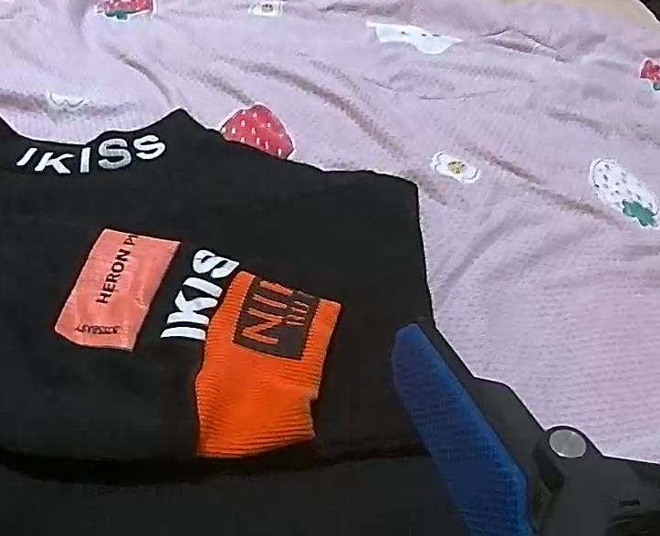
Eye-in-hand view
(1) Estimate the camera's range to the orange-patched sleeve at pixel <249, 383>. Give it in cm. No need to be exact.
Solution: 23 cm
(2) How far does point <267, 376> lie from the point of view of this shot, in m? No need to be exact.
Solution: 0.23 m
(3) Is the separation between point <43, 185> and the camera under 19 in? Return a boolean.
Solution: True
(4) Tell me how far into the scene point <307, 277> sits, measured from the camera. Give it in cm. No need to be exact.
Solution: 28 cm
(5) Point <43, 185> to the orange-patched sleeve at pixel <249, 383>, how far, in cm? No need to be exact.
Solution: 18 cm
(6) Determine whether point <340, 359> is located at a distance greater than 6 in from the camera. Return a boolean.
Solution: True
